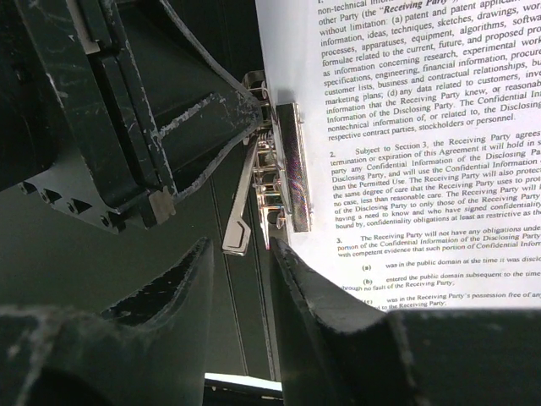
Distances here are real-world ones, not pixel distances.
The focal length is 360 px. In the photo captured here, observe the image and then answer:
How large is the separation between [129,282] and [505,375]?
24.4cm

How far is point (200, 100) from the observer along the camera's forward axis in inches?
5.51

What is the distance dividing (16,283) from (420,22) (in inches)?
12.18

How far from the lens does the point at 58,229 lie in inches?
9.22

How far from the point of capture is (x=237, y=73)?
0.180 metres

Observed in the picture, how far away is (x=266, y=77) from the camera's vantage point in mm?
176

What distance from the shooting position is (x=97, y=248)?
0.771 feet

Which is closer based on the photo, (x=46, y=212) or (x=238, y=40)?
(x=238, y=40)

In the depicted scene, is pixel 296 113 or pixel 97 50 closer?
pixel 97 50

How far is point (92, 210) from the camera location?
0.336 feet

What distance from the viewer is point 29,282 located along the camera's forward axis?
25.7cm

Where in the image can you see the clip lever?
[239,227]

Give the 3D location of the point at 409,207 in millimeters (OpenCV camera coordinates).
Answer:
(71, 2, 192)

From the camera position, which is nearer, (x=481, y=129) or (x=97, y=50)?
(x=97, y=50)

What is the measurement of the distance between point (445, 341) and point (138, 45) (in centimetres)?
11.9

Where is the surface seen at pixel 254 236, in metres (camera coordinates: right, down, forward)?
(-0.010, 0.020, 0.214)

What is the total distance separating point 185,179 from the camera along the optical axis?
0.126 meters

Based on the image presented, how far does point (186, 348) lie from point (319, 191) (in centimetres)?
13.5
